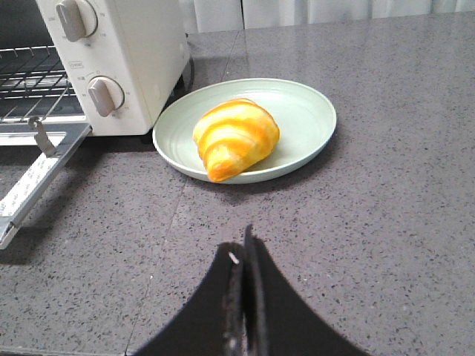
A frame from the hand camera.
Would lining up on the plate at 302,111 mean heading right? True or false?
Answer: true
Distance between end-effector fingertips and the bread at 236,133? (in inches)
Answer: 8.3 inches
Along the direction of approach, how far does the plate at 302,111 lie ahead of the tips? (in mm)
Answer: 325 millimeters
